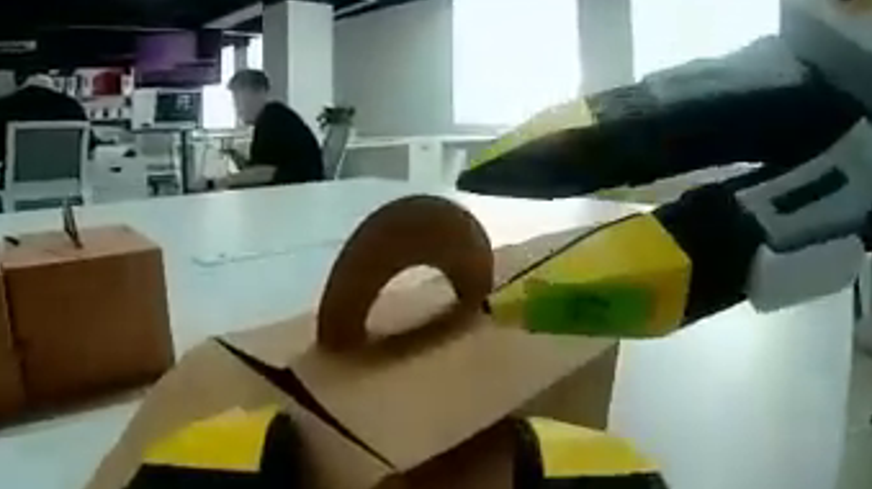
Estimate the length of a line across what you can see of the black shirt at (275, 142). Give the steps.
Physical size ~ 32.7 cm
Endpoints: (253, 142), (317, 142)
Size in pixels = 317 - 253 = 64 px
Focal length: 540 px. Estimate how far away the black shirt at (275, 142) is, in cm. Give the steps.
Depth = focal length * physical size / size in pixels = 540 * 32.7 / 64 = 275.9 cm
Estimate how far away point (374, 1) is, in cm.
582.3
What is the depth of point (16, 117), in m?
2.204
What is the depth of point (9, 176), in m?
2.143
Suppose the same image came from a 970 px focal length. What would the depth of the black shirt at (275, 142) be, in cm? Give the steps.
Depth = focal length * physical size / size in pixels = 970 * 32.7 / 64 = 495.6 cm
